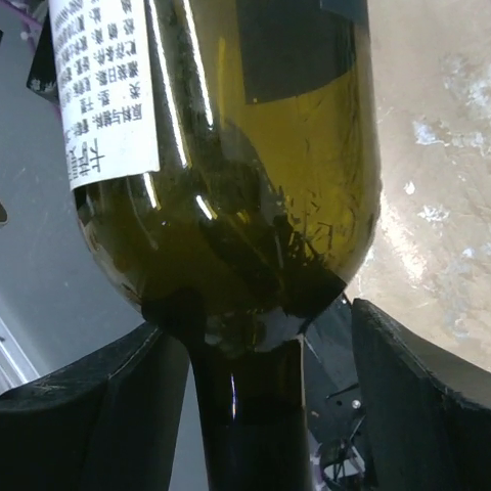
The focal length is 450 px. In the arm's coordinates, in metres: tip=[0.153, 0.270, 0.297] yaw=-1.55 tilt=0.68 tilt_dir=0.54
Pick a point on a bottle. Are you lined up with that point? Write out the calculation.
Bottle: pixel (220, 123)
Where the gripper would land if it went straight down: (269, 330)
Gap right in the picture ≈ 0.006 m (measured parallel to the ground, though from here the point appears left of the landing spot)
Gap up in the picture ≈ 0.065 m
Picture right, in the arm's axes = (cos(yaw), sin(yaw)) = (cos(-1.55), sin(-1.55)) = (0.021, -1.000)
Picture up, in the arm's axes = (-sin(yaw), cos(yaw)) = (1.000, 0.021)
Move = gap right * picture right + gap up * picture up = 0.006 * (0.021, -1.000) + 0.065 * (1.000, 0.021) = (0.065, -0.005) m
Goal = tip + move = (0.153, 0.270) + (0.065, -0.005) = (0.218, 0.265) m
Distance to move = sqrt(0.065^2 + (-0.005)^2) = 0.065 m
Lined up (within 0.02 m)? 0.065 >= 0.02, so no
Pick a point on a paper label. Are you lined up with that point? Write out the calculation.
Paper label: pixel (99, 26)
Where the gripper would land if it went straight down: (269, 330)
Gap right in the picture ≈ -0.018 m
Gap up in the picture ≈ 0.084 m
Picture right, in the arm's axes = (cos(yaw), sin(yaw)) = (cos(-1.55), sin(-1.55)) = (0.021, -1.000)
Picture up, in the arm's axes = (-sin(yaw), cos(yaw)) = (1.000, 0.021)
Move = gap right * picture right + gap up * picture up = -0.018 * (0.021, -1.000) + 0.084 * (1.000, 0.021) = (0.084, 0.020) m
Goal = tip + move = (0.153, 0.270) + (0.084, 0.020) = (0.237, 0.290) m
Distance to move = sqrt(0.084^2 + 0.020^2) = 0.086 m
Lined up (within 0.02 m)? 0.086 >= 0.02, so no
